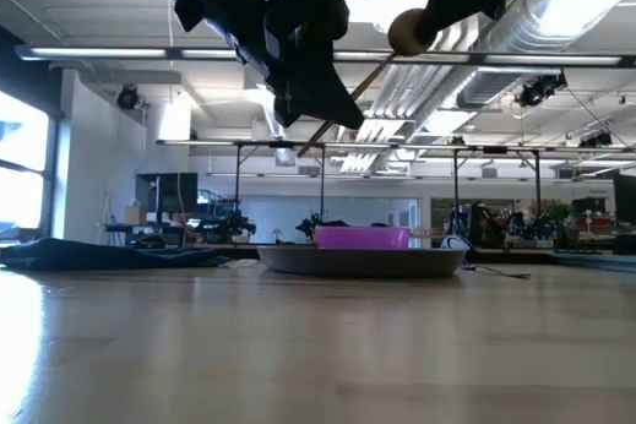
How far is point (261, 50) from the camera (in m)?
0.38
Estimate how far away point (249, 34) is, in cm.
38.2
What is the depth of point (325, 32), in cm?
41.5
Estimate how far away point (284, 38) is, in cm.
30.5
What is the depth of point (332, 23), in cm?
40.6
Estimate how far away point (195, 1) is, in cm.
39.7
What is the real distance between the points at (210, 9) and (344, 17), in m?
0.13
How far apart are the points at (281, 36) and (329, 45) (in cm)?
7.4
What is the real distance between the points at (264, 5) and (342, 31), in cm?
9.1
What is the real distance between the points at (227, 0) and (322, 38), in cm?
10.4
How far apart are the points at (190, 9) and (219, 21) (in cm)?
3.6
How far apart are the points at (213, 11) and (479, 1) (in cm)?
26.6
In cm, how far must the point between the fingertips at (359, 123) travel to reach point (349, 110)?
1.6
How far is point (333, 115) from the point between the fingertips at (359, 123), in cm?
2.7
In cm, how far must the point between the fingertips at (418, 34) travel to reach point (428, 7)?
2.7
